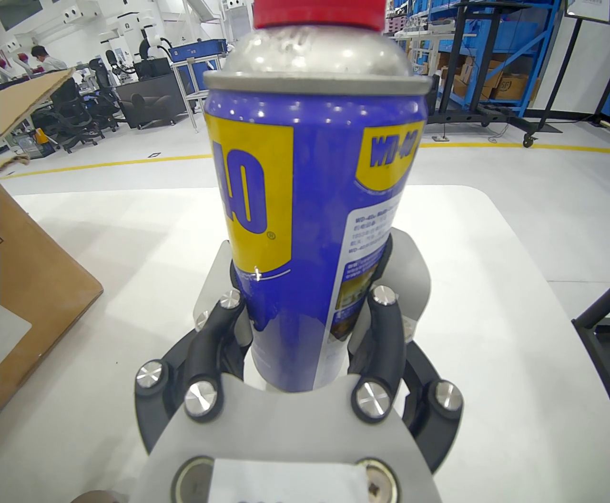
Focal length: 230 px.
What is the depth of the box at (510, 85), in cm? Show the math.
Actual span ≈ 23.6 cm
Opposite edges: (510, 99), (511, 74)
Apparent span = sqrt((511 - 510)^2 + (99 - 74)^2) = 25 px
Depth = focal length * actual span / apparent span = 230 * 23.6 / 25 = 217.1 cm
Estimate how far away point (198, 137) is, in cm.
288.0
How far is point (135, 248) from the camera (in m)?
0.302
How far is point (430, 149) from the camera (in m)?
1.787
